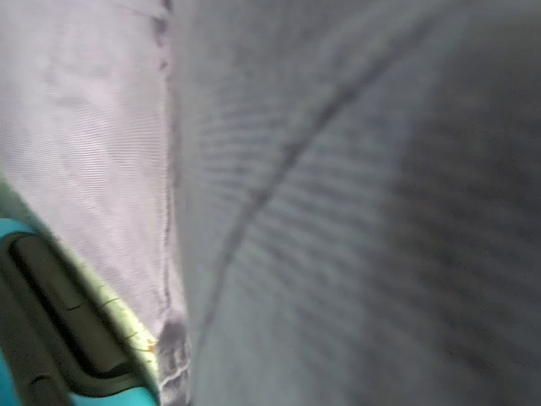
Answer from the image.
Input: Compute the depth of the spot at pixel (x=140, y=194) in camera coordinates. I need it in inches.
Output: Approx. 5 inches.
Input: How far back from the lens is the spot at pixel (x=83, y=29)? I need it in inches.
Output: Approx. 5 inches.
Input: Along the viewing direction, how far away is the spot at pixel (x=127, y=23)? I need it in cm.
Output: Approx. 11 centimeters.
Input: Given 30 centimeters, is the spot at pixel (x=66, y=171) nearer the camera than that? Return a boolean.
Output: True
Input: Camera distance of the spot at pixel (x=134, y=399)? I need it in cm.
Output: Approx. 23 centimeters.
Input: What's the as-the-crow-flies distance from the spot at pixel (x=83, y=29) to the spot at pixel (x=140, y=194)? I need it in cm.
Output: Approx. 7 centimeters.
